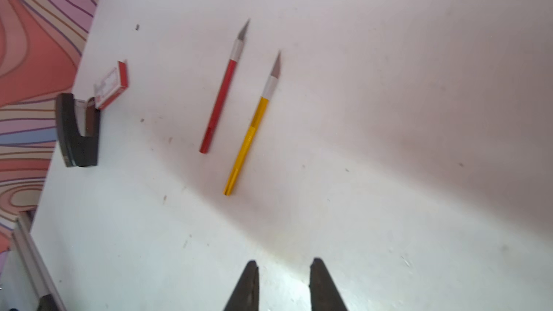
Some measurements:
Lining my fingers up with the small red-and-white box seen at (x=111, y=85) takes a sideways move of 0.255 metres to the left.
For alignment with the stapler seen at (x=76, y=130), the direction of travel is left.
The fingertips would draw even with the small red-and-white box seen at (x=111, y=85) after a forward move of 0.282 metres.
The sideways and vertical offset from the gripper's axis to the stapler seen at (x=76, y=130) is 0.301 metres to the left and 0.066 metres down.
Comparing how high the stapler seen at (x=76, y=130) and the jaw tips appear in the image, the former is higher.
